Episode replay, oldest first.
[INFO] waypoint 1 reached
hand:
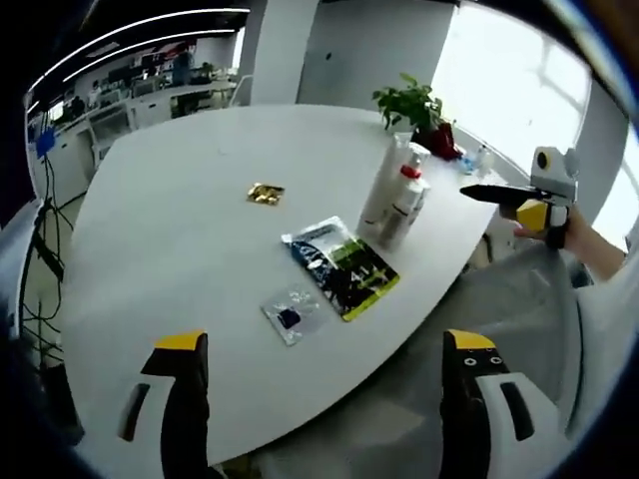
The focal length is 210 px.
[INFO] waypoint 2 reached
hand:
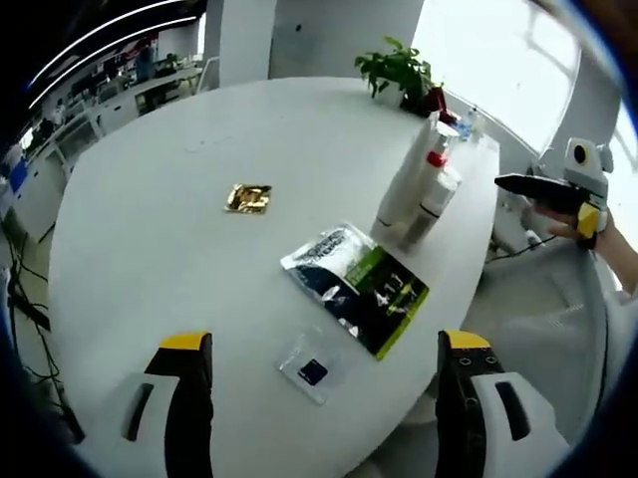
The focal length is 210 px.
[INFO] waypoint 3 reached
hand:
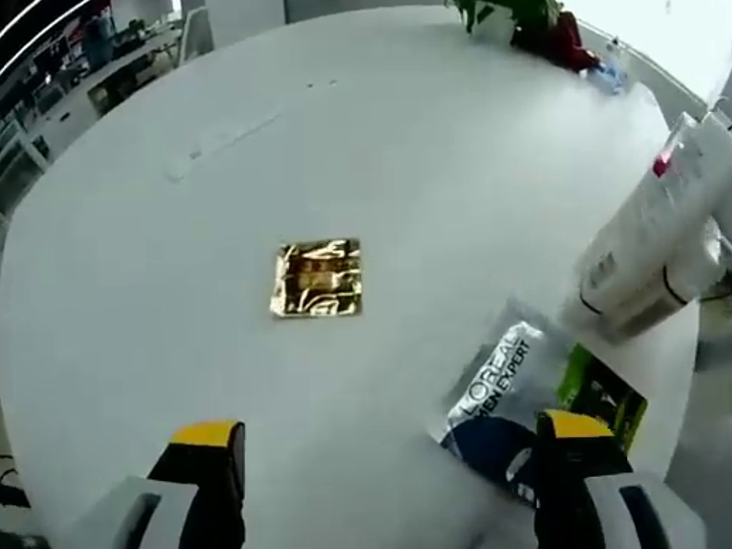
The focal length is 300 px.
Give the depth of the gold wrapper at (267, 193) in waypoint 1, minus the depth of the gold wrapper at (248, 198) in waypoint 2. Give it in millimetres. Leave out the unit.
97
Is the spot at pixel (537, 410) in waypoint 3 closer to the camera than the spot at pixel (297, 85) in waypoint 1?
yes
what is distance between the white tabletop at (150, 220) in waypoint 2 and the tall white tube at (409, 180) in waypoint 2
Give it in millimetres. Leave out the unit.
373
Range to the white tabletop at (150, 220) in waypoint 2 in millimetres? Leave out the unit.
251
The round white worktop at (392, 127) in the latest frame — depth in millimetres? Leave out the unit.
319
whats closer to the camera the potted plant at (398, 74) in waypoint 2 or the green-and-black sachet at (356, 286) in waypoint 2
green-and-black sachet
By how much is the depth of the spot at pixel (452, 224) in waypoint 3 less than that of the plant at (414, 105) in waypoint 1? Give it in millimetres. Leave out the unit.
539
